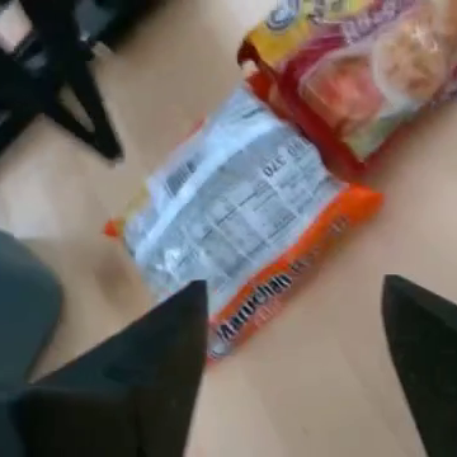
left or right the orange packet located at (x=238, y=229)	left
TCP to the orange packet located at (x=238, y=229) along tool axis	103 mm
